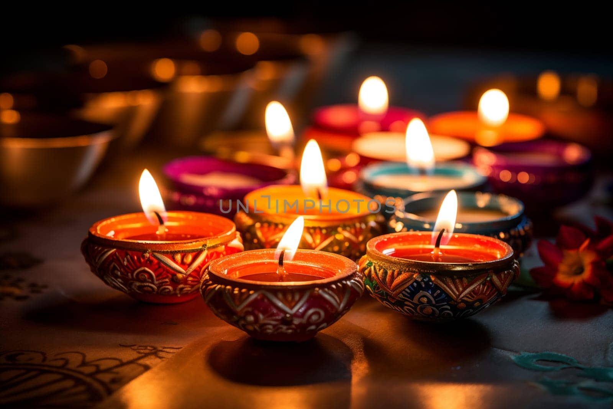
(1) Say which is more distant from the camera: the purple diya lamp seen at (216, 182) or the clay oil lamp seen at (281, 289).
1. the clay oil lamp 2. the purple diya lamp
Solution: 2
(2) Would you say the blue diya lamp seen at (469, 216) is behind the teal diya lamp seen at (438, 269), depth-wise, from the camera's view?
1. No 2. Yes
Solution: 2
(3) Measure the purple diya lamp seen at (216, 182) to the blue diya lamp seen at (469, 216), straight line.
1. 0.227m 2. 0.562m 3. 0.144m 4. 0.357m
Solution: 3
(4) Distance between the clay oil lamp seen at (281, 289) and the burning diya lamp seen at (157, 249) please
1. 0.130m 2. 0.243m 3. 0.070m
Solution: 3
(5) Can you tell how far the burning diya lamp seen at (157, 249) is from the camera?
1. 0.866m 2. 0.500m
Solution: 2
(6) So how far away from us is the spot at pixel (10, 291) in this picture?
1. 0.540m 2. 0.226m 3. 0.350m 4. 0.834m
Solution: 1
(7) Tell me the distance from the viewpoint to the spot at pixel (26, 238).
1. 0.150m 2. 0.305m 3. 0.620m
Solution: 3
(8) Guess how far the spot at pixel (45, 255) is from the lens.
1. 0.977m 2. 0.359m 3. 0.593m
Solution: 3
